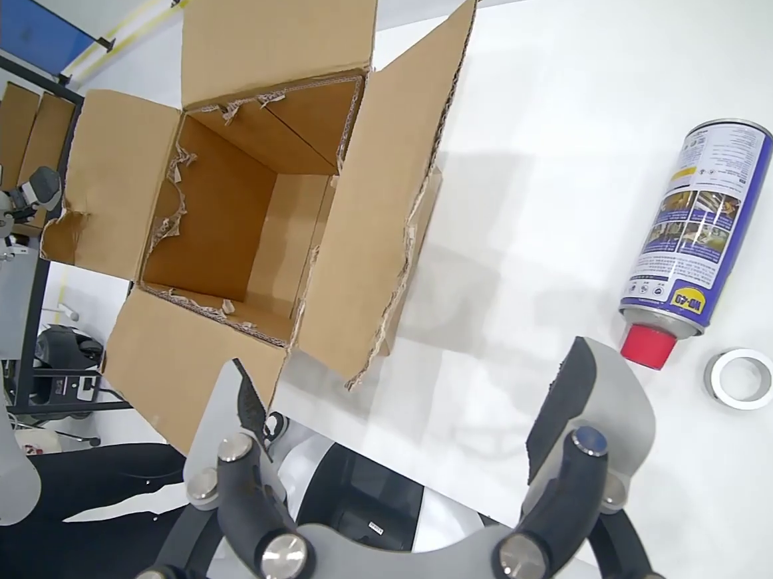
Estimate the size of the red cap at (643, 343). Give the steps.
Physical size ≈ 3.6 cm
Edge pixels: (626, 337), (668, 354)
Apparent size = √((668 − 626)² + (354 − 337)²) = 45 px
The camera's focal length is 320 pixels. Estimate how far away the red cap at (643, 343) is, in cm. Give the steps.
Distance from the camera = focal length × physical size ÷ apparent size = 320 × 3.6 ÷ 45 = 25.6 cm
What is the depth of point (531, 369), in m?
0.33
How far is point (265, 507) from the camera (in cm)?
7.1
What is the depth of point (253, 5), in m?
0.30
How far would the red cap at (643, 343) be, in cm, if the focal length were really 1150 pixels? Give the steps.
Distance from the camera = focal length × physical size ÷ apparent size = 1150 × 3.6 ÷ 45 = 92.0 cm
